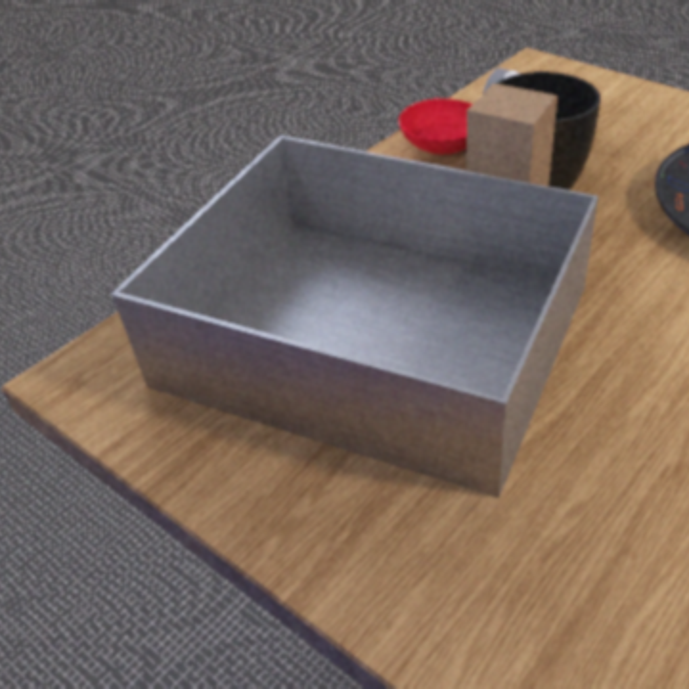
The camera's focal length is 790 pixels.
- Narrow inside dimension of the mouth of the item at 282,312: 8.4 inches
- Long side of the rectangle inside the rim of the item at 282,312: 10.2 inches
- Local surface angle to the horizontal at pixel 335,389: 90 degrees
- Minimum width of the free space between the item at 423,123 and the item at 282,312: 5.2 inches
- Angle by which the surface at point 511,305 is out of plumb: 90 degrees
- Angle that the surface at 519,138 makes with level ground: 90 degrees
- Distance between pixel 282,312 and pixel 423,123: 12.2 inches
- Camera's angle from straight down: 47 degrees
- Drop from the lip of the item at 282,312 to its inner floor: 3.3 inches
